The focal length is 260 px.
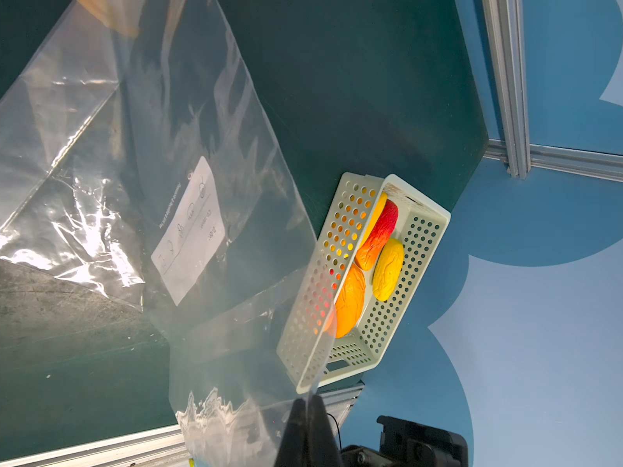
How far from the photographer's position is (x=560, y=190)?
1.897ft

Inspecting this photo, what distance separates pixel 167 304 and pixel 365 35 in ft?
1.251

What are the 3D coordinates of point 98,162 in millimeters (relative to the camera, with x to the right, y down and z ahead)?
(-172, -53, 213)

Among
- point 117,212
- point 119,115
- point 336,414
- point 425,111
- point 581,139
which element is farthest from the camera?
point 336,414

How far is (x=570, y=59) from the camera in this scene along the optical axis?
0.416m

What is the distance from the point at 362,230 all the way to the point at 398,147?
188 millimetres

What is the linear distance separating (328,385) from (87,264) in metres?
0.571

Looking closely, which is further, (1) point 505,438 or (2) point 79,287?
(1) point 505,438

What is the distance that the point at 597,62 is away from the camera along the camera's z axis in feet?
1.319

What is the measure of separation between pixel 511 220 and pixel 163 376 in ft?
2.453

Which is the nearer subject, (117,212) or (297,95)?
(117,212)

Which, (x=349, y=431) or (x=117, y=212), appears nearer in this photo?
(x=117, y=212)

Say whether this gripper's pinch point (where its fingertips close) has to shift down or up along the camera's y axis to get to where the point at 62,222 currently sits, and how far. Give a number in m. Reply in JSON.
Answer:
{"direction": "up", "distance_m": 0.065}

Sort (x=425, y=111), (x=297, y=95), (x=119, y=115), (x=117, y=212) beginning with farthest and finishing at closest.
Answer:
(x=425, y=111), (x=297, y=95), (x=117, y=212), (x=119, y=115)

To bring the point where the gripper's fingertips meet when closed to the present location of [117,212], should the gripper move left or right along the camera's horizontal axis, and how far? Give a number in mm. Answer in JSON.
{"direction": "left", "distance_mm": 172}

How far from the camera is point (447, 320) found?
25.79 inches

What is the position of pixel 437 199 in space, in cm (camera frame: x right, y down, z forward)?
(29.0, -7.1, 61.1)

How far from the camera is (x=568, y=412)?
495 mm

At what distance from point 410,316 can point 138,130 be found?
0.705m

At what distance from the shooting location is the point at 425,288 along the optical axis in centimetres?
70.2

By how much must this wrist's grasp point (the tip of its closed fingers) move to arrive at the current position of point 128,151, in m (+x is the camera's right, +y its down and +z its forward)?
(-0.153, -0.122, 0.132)

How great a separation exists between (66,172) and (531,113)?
0.716 m

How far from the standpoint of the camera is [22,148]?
0.185 meters

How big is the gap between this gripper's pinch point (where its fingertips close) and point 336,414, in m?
0.738

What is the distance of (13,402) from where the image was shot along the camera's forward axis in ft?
0.776

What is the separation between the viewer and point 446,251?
2.258ft

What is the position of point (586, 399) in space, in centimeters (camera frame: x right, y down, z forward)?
(52.6, 29.6, 48.5)
